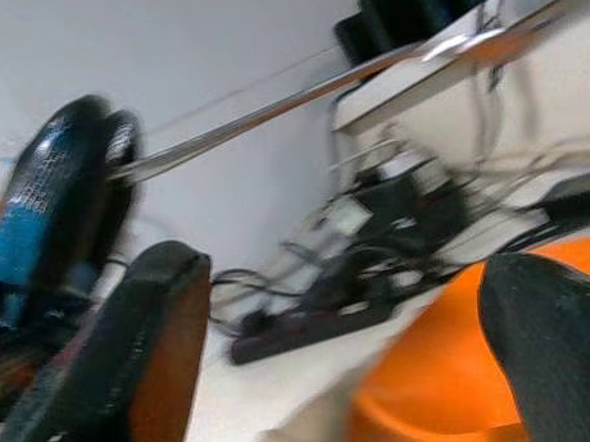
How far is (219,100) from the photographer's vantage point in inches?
32.24

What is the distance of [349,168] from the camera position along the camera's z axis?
826mm

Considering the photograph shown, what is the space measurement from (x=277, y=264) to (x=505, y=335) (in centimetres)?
71.9

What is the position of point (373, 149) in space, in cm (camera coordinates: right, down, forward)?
(12.3, -11.2, 78.7)

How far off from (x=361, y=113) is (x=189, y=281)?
2.481 feet

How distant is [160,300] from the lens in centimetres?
7.2

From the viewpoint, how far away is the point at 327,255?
83.9cm

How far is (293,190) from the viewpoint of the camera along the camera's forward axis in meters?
0.850

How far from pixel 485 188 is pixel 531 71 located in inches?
6.67

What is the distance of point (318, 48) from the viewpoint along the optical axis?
2.890ft

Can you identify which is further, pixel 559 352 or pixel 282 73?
pixel 282 73

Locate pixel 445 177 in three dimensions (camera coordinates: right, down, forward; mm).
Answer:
(205, -59, 681)

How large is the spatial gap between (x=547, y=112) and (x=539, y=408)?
1.806 ft

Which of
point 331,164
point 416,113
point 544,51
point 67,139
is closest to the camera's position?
point 67,139

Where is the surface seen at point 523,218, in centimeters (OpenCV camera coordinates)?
(27.0, -0.3, 58.7)

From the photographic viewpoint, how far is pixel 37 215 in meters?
0.169

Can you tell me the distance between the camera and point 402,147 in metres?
0.778

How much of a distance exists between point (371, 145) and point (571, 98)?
377 mm

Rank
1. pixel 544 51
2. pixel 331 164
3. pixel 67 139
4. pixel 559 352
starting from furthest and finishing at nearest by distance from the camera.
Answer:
1. pixel 331 164
2. pixel 544 51
3. pixel 67 139
4. pixel 559 352

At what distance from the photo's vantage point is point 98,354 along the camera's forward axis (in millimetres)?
63

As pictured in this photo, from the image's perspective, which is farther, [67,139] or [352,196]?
[352,196]

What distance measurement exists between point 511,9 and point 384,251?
0.298 meters

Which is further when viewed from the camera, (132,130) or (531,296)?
(132,130)
